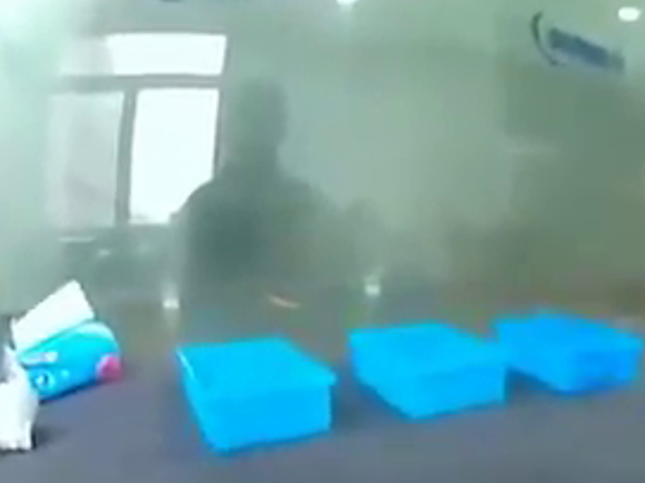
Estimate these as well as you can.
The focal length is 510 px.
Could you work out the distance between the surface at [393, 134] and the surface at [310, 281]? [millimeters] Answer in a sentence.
The distance of the surface at [393, 134] from the surface at [310, 281] is about 242 mm.
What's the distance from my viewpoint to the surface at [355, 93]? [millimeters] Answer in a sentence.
From the lens, the surface at [355, 93] is about 709 mm away.
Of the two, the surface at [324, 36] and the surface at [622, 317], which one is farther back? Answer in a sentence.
Of the surface at [324, 36] and the surface at [622, 317], the camera is farther from the surface at [622, 317].
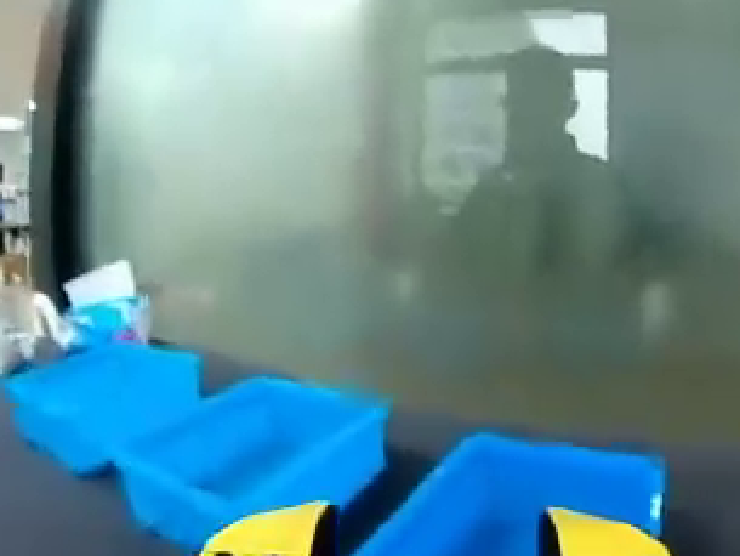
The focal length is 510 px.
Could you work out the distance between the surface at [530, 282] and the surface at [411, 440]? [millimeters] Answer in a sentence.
The distance of the surface at [530, 282] from the surface at [411, 440] is about 170 mm.
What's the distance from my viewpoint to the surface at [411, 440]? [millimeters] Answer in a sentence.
From the lens, the surface at [411, 440] is about 410 mm away.
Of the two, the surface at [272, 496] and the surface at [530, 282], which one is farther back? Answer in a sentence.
Of the surface at [272, 496] and the surface at [530, 282], the camera is farther from the surface at [530, 282].
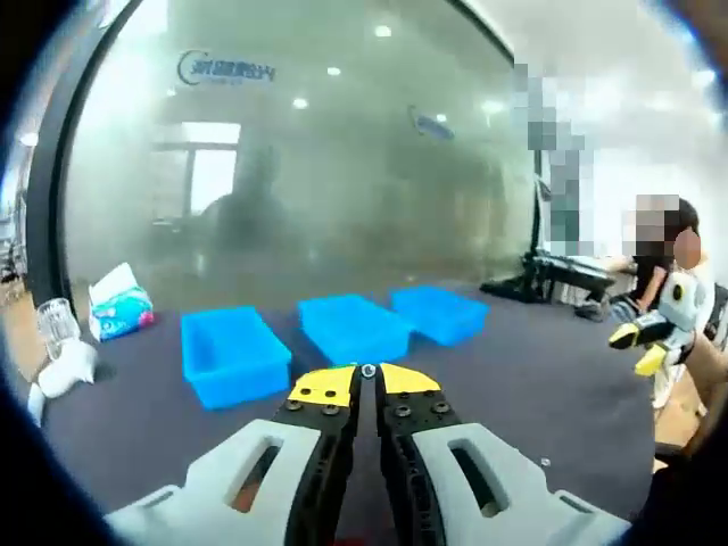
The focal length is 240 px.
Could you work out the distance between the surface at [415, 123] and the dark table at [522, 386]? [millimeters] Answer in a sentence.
The distance of the surface at [415, 123] from the dark table at [522, 386] is about 705 mm.
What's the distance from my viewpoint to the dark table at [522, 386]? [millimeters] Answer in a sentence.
From the lens, the dark table at [522, 386] is about 249 mm away.
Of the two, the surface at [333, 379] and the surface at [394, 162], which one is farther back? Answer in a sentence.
Of the surface at [333, 379] and the surface at [394, 162], the camera is farther from the surface at [394, 162].
